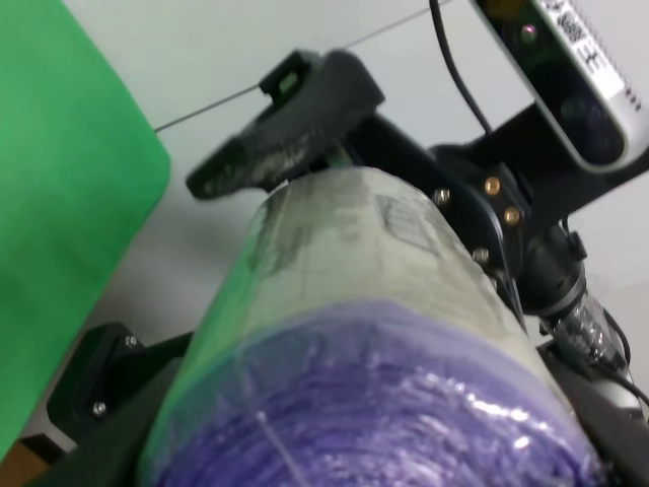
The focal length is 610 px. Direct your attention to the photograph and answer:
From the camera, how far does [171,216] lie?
2.289 ft

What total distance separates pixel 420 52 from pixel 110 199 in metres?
0.320

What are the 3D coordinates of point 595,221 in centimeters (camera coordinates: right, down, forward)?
(27.9, -1.8, 63.7)

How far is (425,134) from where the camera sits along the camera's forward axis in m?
0.614

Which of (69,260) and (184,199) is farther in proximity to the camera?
(184,199)

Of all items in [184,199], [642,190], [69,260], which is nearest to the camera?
[69,260]

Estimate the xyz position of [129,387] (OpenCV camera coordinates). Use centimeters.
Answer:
(-14.8, 11.3, 47.5)

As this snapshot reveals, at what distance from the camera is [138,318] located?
28.58 inches

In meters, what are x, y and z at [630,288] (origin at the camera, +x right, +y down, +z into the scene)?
(0.336, 0.054, 0.682)

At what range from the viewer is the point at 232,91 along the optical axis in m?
0.620

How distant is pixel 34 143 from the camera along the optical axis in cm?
51.4

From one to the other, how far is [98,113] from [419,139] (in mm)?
311

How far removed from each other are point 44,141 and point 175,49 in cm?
15.6

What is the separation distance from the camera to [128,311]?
0.721m

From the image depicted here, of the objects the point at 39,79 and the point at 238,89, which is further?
the point at 238,89

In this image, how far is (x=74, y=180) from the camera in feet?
1.798

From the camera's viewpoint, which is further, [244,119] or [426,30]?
[244,119]

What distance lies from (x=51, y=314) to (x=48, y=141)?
14.6 centimetres

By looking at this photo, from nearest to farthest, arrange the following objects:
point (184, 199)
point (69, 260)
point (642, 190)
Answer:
1. point (69, 260)
2. point (642, 190)
3. point (184, 199)

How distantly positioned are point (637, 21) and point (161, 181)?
1.561 feet

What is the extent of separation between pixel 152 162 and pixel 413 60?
28.7 centimetres

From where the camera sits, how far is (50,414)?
463 mm

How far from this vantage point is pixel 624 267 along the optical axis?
66.7 centimetres
